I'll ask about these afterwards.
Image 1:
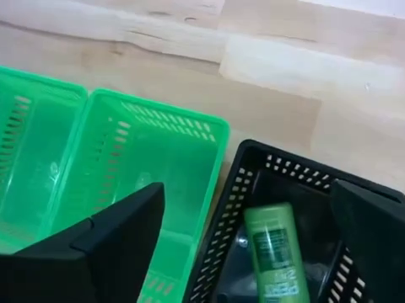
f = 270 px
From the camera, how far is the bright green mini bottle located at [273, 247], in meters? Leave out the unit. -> 0.200
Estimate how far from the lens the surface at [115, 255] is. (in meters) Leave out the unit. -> 0.071
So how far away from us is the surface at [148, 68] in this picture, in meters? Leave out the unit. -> 0.275
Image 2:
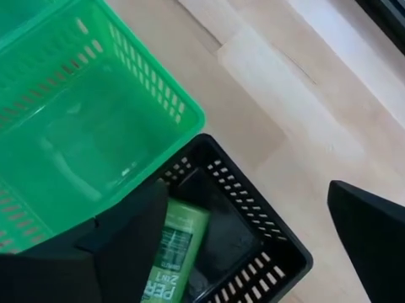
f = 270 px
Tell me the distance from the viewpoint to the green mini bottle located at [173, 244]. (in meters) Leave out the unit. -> 0.194
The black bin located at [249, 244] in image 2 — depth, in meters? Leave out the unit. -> 0.221
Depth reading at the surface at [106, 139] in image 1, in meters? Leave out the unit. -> 0.241
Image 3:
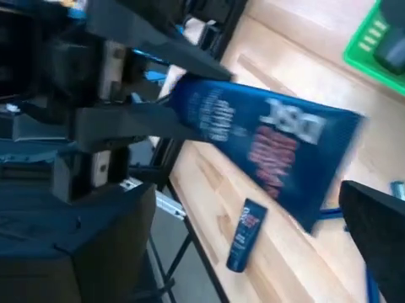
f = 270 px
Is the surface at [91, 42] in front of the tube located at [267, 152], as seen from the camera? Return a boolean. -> false
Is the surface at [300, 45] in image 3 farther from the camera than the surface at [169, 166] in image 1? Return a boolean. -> true
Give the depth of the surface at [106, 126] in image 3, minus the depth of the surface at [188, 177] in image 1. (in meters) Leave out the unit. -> -0.081
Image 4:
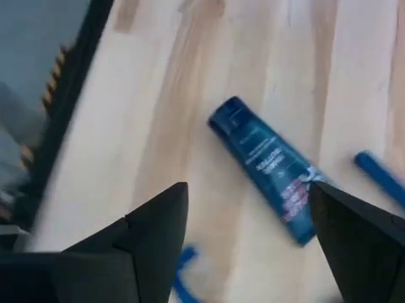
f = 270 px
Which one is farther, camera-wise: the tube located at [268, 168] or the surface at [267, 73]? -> surface at [267, 73]
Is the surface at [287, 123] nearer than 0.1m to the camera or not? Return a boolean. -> false
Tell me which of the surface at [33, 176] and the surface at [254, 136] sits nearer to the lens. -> surface at [254, 136]
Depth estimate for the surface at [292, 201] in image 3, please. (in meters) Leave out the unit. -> 0.091
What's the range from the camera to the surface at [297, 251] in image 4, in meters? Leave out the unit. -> 0.173
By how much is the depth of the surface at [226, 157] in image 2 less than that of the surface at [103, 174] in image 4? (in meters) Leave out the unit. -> 0.029
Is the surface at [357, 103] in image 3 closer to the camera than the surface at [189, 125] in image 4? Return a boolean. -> false
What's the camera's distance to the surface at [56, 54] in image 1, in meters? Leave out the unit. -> 0.303
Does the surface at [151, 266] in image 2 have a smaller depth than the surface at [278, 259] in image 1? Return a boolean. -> true
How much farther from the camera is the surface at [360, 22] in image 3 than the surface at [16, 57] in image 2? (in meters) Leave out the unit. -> 0.111
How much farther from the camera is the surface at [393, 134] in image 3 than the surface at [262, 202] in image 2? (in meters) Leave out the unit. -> 0.078
